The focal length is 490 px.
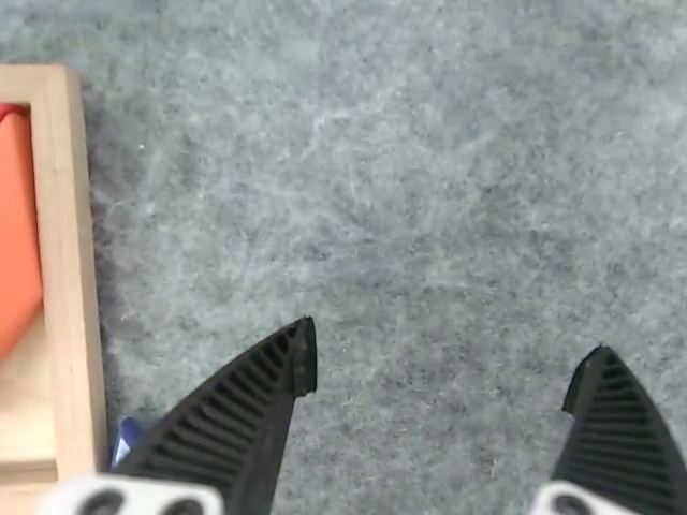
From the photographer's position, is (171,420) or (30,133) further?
(30,133)

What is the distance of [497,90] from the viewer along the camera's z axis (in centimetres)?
14.1

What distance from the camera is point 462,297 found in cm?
14.6

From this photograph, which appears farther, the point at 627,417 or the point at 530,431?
the point at 530,431

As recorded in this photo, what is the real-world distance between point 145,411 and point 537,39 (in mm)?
157

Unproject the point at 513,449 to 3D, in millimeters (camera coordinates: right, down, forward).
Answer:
(54, 60, 150)

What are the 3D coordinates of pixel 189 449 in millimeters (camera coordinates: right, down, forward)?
(-26, 34, 84)

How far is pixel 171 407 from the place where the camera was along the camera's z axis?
0.145m

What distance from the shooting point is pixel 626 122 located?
14.3cm

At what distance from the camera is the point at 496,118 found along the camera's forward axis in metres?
0.141

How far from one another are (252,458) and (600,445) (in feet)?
0.202

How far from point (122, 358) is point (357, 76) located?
10.6 centimetres

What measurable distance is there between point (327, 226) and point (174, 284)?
1.89 inches

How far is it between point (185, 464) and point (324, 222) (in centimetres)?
7.9

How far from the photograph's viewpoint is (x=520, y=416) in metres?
0.150

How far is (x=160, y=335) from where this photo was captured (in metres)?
0.144

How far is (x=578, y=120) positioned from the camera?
14.3 cm

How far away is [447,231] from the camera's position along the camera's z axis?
14.4 centimetres

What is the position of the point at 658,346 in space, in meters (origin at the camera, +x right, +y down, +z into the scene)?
(0.098, 0.029, 0.150)

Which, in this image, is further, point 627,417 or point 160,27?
point 160,27

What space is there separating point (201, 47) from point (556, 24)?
10.1 centimetres
